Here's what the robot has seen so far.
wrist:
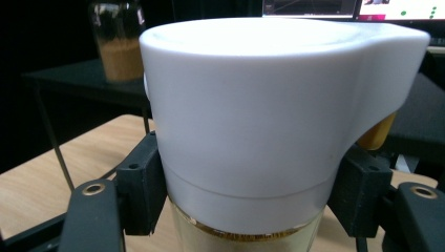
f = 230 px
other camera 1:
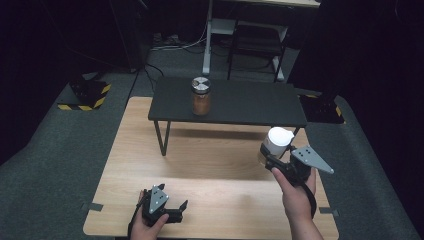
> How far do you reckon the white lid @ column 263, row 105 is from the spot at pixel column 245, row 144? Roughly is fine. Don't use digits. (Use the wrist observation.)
one centimetre
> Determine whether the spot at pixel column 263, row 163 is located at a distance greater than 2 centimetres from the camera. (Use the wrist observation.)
yes
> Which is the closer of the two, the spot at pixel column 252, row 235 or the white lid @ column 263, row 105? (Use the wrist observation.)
the white lid @ column 263, row 105
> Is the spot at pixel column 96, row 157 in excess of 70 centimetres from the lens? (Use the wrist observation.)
no
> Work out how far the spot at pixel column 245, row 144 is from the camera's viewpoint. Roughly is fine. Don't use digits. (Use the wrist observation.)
five centimetres
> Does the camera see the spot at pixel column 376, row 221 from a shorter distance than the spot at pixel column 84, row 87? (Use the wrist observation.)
yes
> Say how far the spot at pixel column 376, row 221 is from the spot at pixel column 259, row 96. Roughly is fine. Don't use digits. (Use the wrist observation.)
six centimetres
